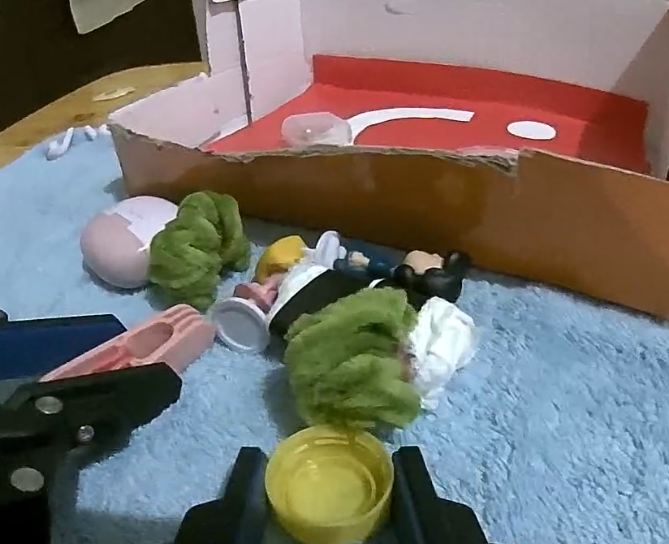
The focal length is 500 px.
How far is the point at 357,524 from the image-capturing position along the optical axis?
101 millimetres

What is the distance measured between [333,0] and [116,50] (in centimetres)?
120.8

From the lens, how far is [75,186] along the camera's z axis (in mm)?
290

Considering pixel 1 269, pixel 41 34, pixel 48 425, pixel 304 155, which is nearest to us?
pixel 48 425

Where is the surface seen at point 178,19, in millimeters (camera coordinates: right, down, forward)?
(-507, -857, 1463)

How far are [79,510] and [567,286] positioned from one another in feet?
0.58

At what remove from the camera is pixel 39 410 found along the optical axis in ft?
0.33

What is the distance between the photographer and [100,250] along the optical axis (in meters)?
0.19

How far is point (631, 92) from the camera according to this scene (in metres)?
0.28

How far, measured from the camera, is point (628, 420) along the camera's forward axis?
125mm

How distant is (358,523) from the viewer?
101 mm

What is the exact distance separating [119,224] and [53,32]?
4.043 ft

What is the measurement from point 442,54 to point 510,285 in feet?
0.77

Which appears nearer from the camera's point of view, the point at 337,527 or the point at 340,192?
the point at 337,527

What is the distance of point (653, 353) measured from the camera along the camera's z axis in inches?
5.63

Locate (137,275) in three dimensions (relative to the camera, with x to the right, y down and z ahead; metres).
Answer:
(-0.077, 0.000, 0.187)

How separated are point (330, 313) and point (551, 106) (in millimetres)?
279

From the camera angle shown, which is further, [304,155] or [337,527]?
[304,155]

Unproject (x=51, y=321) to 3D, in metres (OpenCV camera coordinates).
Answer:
(-0.091, 0.014, 0.143)

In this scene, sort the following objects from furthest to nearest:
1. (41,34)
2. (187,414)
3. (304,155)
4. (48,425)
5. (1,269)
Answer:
(41,34)
(1,269)
(304,155)
(187,414)
(48,425)

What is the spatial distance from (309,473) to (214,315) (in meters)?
0.07

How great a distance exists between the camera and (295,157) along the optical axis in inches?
6.76

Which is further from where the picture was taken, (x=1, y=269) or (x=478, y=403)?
(x=1, y=269)
